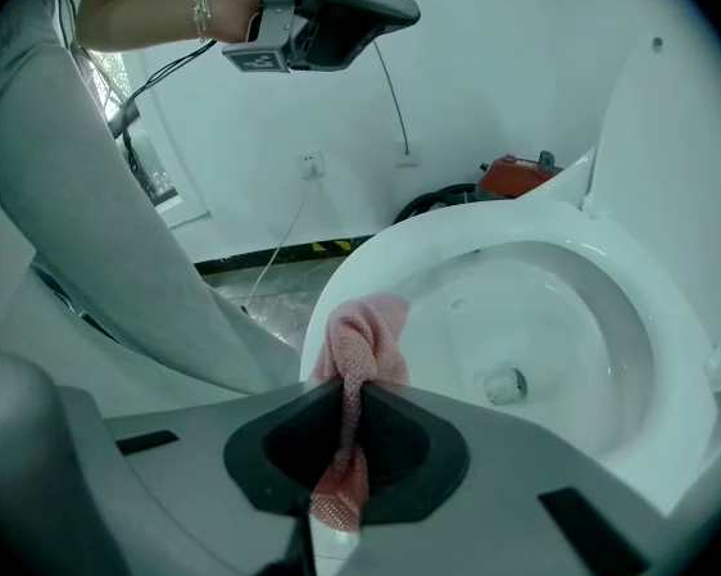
The z-distance from the camera to the pink cloth seen at (x=358, y=340) is 4 inches.
Going straight from pixel (x=232, y=352) to the pink cloth seen at (x=358, y=340) covers 11 inches.
Of the toilet seat seen at (x=453, y=232) and the red vacuum cleaner seen at (x=517, y=172), the one in front from the camera's view is the toilet seat.
